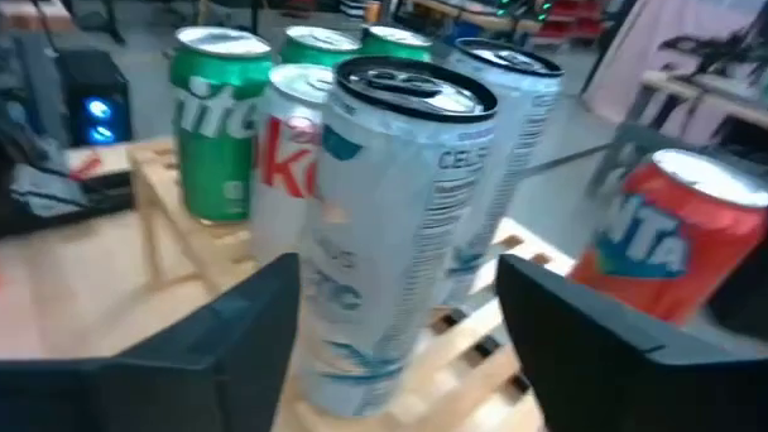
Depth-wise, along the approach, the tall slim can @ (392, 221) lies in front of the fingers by 0.03 metres.
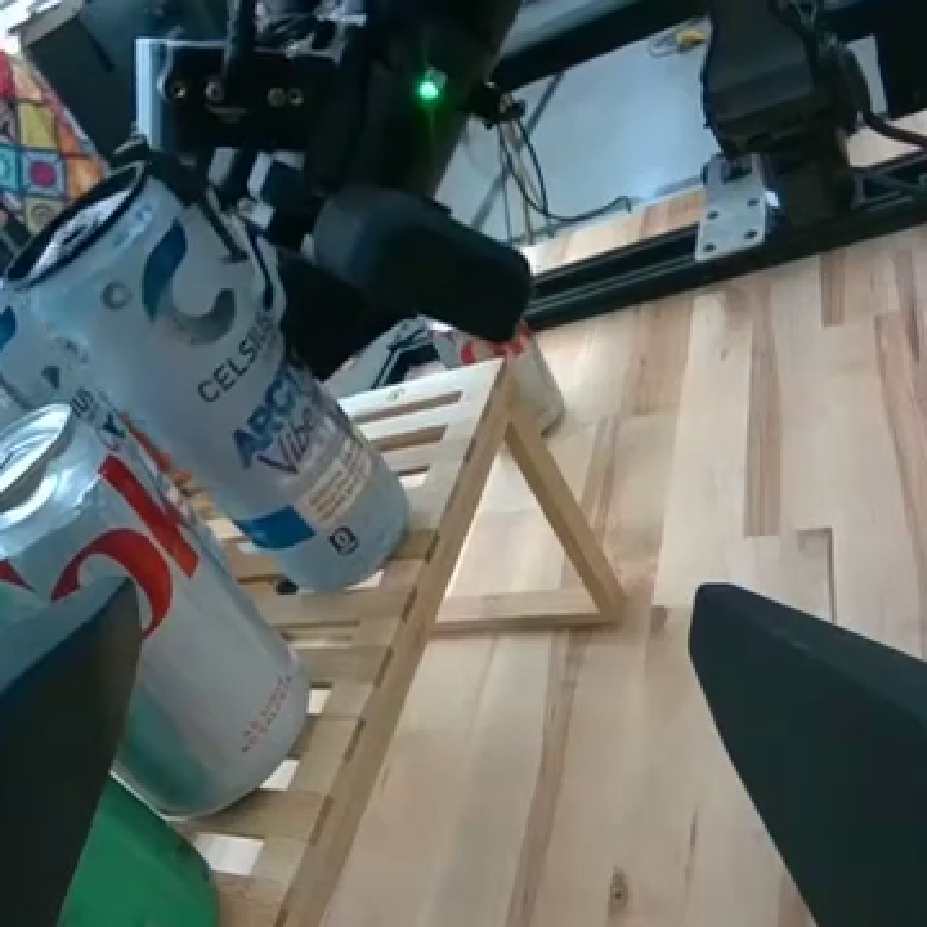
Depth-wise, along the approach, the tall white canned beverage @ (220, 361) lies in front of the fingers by 0.14 metres.
